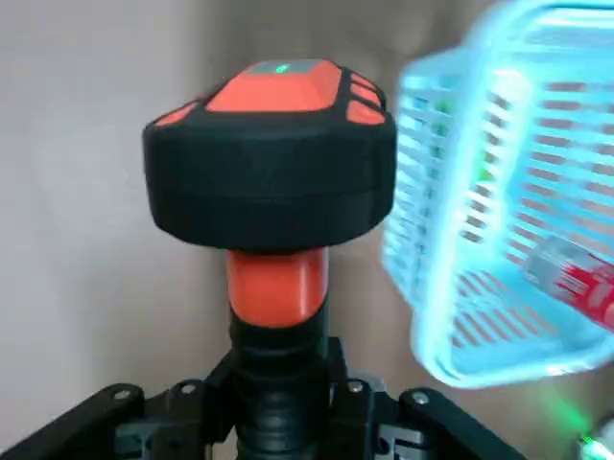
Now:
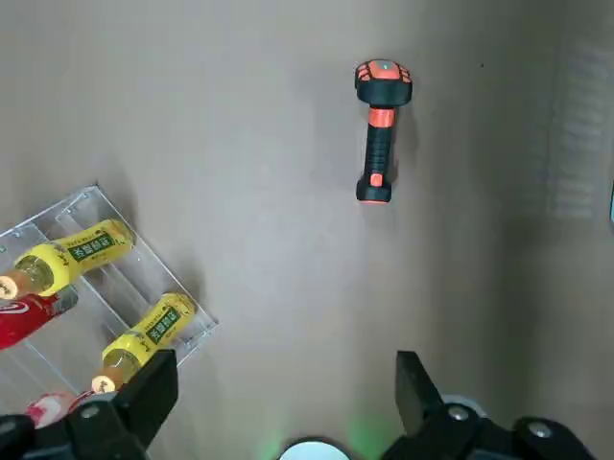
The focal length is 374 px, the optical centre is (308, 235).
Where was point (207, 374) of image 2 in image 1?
out of view
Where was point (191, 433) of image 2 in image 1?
out of view
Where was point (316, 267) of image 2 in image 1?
[4, 339]
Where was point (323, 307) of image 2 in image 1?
[29, 386]
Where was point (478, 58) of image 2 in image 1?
[207, 51]
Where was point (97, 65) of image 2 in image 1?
out of view
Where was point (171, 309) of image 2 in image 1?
out of view
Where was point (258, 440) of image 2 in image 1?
out of view
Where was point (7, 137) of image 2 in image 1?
out of view
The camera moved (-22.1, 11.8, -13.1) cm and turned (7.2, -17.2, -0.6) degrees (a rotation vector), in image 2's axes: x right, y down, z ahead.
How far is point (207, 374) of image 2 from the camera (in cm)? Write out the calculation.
Match in image 1: out of view, so can't triangulate
Depth ≈ 68.1 cm
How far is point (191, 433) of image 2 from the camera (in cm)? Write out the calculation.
Match in image 1: out of view, so can't triangulate
Depth ≈ 71.9 cm
